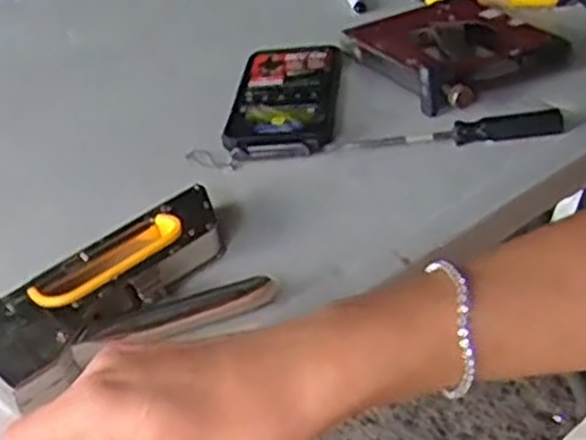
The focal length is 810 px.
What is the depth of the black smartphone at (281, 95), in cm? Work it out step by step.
Opposite edges: (224, 126), (336, 126)
Actual span across the line of sight ≈ 8.7 cm
Span in pixels = 336 - 224 = 112 px
Depth = focal length × actual span / span in pixels = 810 × 8.7 / 112 = 62.9 cm
